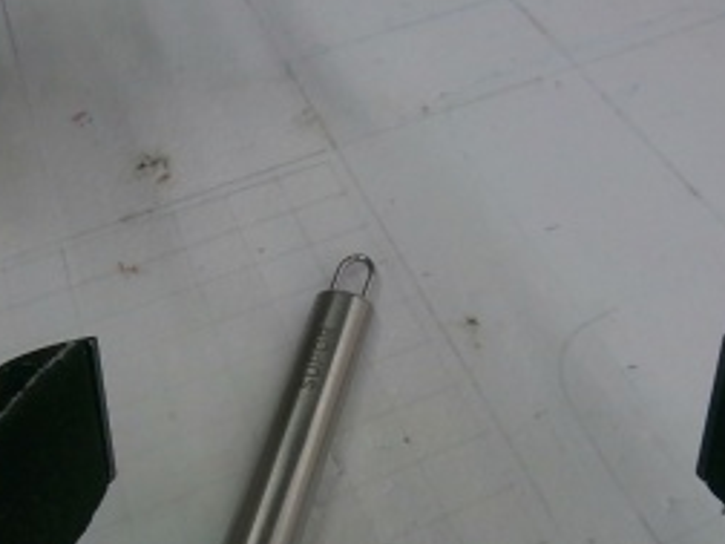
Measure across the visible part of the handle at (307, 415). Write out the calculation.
True size ≈ 1.8 cm
Opposite edges: (282, 406), (333, 425)
Apparent size = √((333 - 282)² + (425 - 406)²) = 54 px
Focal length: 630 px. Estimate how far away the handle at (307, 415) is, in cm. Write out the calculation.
Depth = focal length · true size / apparent size = 630 · 1.8 / 54 = 21.0 cm
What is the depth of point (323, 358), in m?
0.213
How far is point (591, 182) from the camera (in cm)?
26.4
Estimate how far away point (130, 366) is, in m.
0.232
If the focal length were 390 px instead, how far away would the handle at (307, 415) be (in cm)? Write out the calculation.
Depth = focal length · true size / apparent size = 390 · 1.8 / 54 = 13.0 cm
